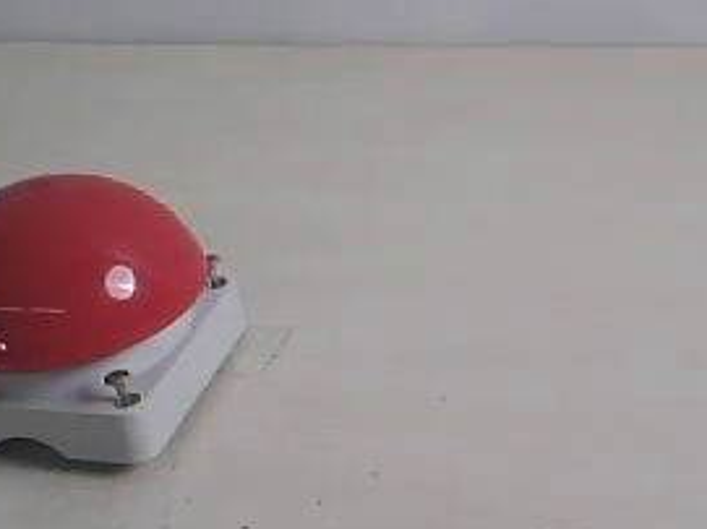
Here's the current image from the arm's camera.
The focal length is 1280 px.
**Question:** 500 millimetres — is the spot at pixel (426, 87) closer than that to the camera?
A. No B. Yes
**Answer:** A. No

**Question:** 600 millimetres — is the spot at pixel (285, 337) closer than that to the camera?
A. No B. Yes
**Answer:** B. Yes

**Question:** 1000 millimetres — is the spot at pixel (403, 251) closer than that to the camera?
A. No B. Yes
**Answer:** B. Yes

